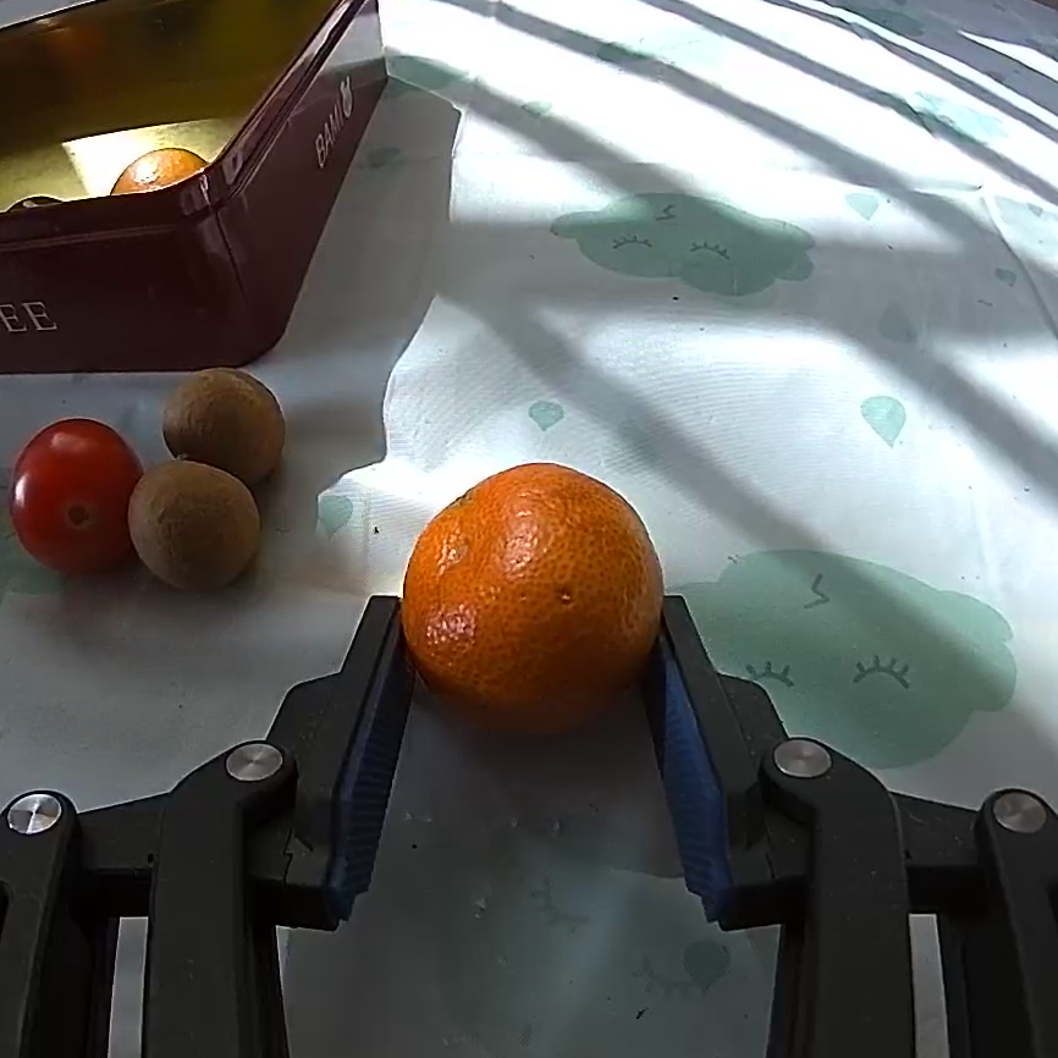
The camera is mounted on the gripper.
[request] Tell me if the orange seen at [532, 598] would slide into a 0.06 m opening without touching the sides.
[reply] yes
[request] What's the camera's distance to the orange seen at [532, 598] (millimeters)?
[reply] It's roughly 97 mm from the lens.
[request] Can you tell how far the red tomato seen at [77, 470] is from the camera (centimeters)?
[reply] 12.3 cm from the camera.
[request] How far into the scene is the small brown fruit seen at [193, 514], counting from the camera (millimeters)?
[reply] Depth: 125 mm.
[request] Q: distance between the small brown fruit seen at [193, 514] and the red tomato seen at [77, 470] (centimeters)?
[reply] Estimated: 2.5 cm.
